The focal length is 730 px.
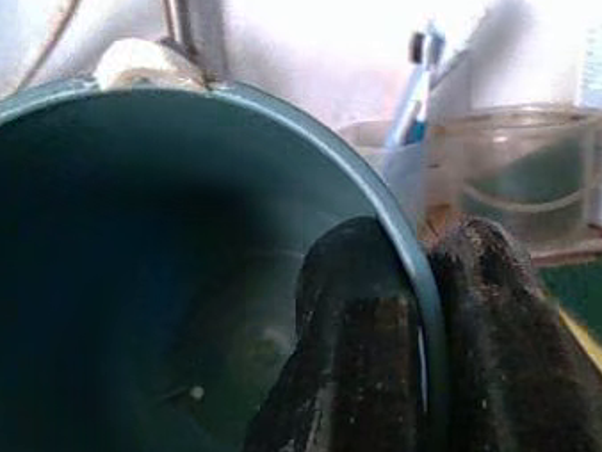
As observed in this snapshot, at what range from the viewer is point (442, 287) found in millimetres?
84

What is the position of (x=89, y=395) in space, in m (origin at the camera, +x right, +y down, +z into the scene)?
(-0.042, 0.034, 0.147)

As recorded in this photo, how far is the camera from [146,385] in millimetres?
155

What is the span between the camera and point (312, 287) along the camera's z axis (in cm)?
8.1

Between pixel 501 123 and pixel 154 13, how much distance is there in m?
0.258

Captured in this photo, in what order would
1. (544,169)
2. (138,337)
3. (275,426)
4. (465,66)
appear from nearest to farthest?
(275,426)
(138,337)
(544,169)
(465,66)

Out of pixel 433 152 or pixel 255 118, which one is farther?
pixel 433 152

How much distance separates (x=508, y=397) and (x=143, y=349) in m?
0.107

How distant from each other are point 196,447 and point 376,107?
0.430 m

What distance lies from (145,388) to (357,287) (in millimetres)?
92

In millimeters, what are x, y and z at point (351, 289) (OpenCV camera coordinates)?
(5, 7, 76)

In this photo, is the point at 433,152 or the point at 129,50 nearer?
the point at 129,50

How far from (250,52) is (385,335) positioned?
0.474 m

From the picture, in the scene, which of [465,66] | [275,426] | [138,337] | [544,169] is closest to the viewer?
[275,426]

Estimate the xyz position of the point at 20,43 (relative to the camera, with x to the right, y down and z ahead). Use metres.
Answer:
(-0.186, -0.122, 0.493)

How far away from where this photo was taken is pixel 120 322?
5.98 inches

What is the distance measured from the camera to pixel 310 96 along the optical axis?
1.775 ft

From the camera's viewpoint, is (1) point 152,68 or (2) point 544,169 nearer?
(1) point 152,68

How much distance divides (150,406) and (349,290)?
3.63 inches

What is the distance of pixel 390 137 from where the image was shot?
0.499 metres

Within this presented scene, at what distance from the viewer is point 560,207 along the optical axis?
477mm

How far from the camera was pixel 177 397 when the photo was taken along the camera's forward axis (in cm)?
15.7

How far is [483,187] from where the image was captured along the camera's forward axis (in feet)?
1.559
